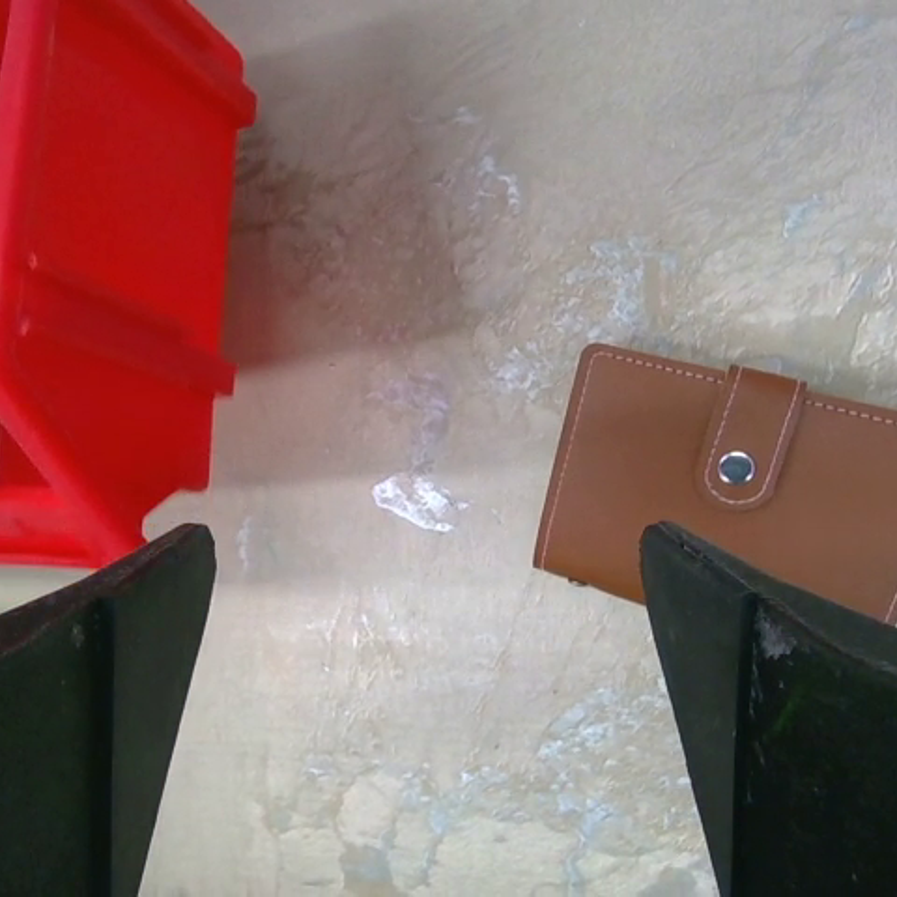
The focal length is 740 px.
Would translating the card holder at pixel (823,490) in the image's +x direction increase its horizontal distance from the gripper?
yes
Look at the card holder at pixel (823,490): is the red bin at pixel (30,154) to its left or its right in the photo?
left
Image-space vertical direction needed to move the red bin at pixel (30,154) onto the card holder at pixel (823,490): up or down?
down
